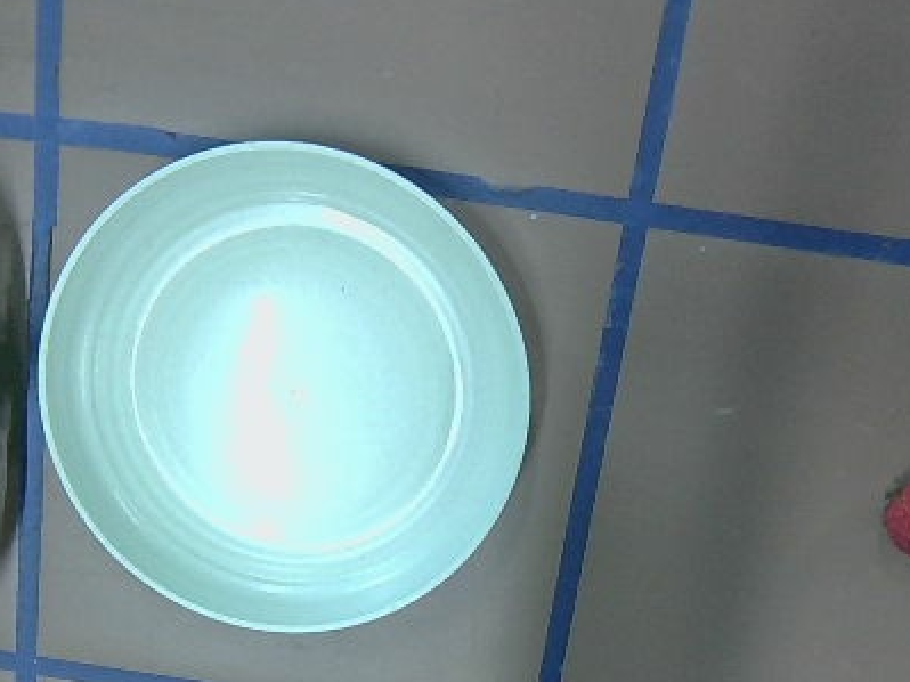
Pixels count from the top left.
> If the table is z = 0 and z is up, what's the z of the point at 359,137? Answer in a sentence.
Its height is 0.0 cm.
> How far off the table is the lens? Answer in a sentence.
The camera is at 44.2 cm.
